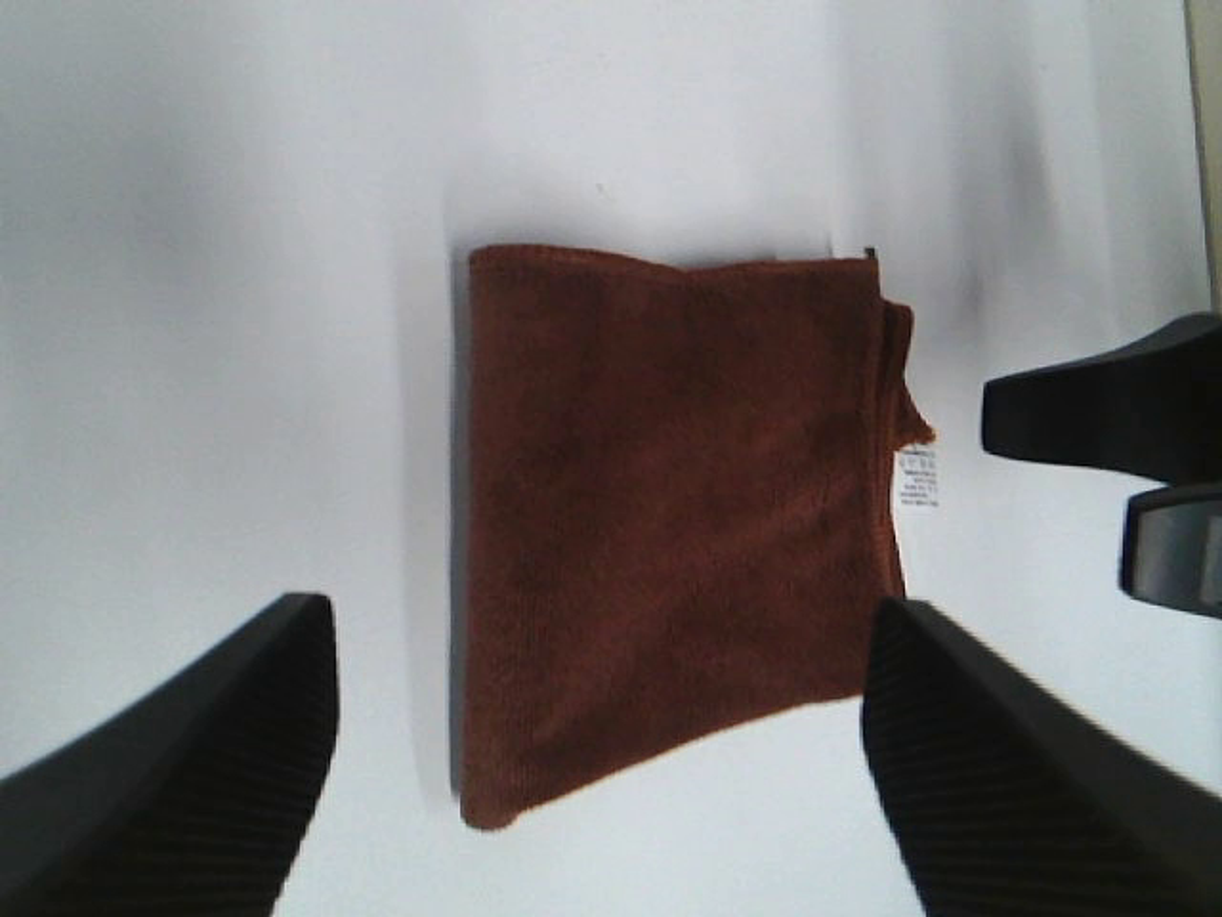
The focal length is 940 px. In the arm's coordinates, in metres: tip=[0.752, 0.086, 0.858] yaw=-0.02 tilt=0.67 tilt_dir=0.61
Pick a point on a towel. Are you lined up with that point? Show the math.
Towel: pixel (680, 526)
Going straight down, the gripper lands at: (311, 548)
Offset right in the picture ≈ 0.107 m
Offset up in the picture ≈ 0.001 m
Picture right, in the arm's axes = (cos(yaw), sin(yaw)) = (cos(-0.02), sin(-0.02)) = (1.000, -0.020)
Picture up, in the arm's axes = (-sin(yaw), cos(yaw)) = (0.020, 1.000)
Move = offset right · picture right + offset up · picture up = 0.107 · (1.000, -0.020) + 0.001 · (0.020, 1.000) = (0.107, -0.001) m
Target = tip + move = (0.752, 0.086) + (0.107, -0.001) = (0.859, 0.085) m
Distance to move = √(0.107² + (-0.001)²) = 0.107 m
Lined up (within 0.02 m)? 0.107 ≥ 0.02, so no
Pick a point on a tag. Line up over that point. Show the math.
Tag: pixel (921, 490)
Going straight down, the gripper lands at: (311, 548)
Offset right in the picture ≈ 0.222 m
Offset up in the picture ≈ 0.009 m
Picture right, in the arm's axes = (cos(yaw), sin(yaw)) = (cos(-0.02), sin(-0.02)) = (1.000, -0.020)
Picture up, in the arm's axes = (-sin(yaw), cos(yaw)) = (0.020, 1.000)
Move = offset right · picture right + offset up · picture up = 0.222 · (1.000, -0.020) + 0.009 · (0.020, 1.000) = (0.222, 0.005) m
Target = tip + move = (0.752, 0.086) + (0.222, 0.005) = (0.974, 0.091) m
Distance to move = √(0.222² + 0.005²) = 0.222 m
Lined up before moving (within 0.02 m)? 0.222 ≥ 0.02, so no
